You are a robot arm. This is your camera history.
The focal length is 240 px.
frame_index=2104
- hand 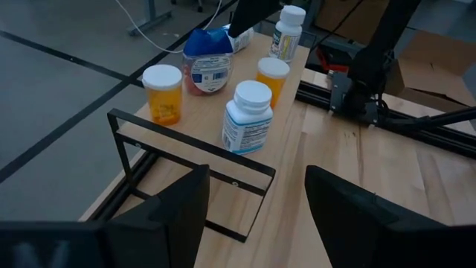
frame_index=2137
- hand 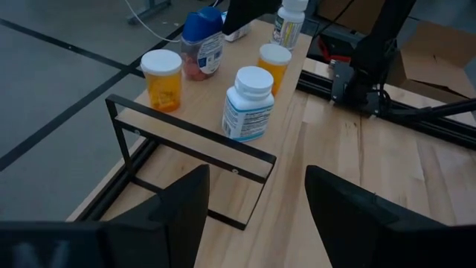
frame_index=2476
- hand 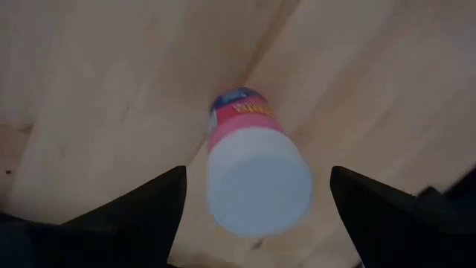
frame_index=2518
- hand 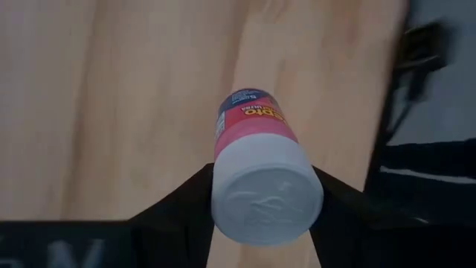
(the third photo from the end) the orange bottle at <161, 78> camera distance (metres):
0.27
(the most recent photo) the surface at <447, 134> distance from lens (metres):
0.30
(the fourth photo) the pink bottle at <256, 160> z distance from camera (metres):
0.08
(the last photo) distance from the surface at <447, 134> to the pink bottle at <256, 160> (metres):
0.34
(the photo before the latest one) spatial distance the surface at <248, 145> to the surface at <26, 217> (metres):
0.19
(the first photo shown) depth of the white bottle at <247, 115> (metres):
0.26
